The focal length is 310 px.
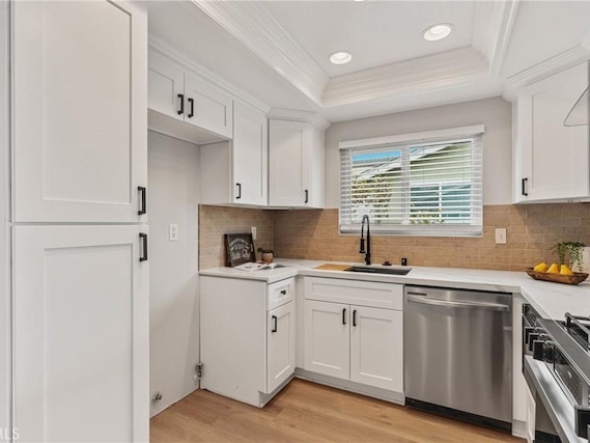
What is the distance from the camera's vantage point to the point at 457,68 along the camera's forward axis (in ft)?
7.50

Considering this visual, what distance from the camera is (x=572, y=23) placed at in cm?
155

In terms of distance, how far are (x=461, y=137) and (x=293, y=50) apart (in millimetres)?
1563

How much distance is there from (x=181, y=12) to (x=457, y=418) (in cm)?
286

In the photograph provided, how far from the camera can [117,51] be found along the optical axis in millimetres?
1210

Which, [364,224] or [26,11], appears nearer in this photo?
[26,11]

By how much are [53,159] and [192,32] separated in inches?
39.4

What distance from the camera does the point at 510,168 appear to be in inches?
98.4

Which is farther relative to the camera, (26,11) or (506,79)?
(506,79)

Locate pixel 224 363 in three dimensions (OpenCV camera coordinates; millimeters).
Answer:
(-530, 1068, 2357)

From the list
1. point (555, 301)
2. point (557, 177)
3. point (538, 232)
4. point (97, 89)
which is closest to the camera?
point (97, 89)

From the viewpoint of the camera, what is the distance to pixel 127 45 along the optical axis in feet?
4.08

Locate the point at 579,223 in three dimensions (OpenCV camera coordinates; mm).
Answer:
(2039, 14, 2280)

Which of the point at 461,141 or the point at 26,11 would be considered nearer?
the point at 26,11

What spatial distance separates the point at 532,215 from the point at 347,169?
1541 mm

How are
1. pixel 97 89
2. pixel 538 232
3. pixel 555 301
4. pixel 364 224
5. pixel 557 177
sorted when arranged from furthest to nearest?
pixel 364 224
pixel 538 232
pixel 557 177
pixel 555 301
pixel 97 89

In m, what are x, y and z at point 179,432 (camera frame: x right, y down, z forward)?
(-0.72, 1.32, 1.96)

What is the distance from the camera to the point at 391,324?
2.26 metres

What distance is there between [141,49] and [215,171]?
1.15 meters

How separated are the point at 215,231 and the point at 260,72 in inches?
50.6

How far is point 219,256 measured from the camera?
265cm

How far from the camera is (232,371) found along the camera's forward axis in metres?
2.32

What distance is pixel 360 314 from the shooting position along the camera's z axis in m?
2.35
